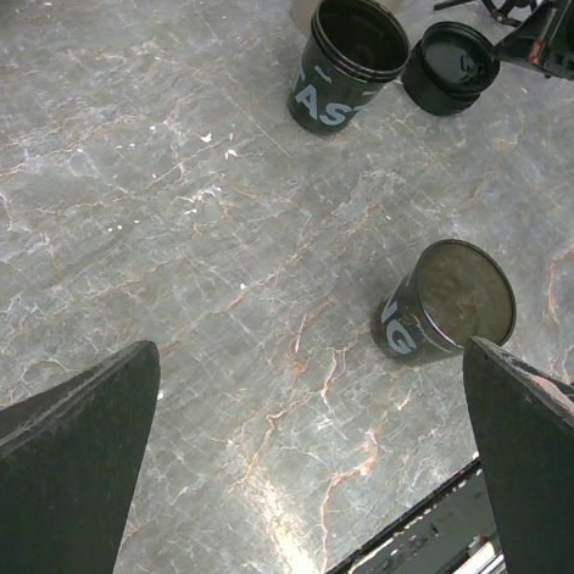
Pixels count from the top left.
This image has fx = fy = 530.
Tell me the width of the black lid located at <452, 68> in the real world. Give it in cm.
11.1 cm
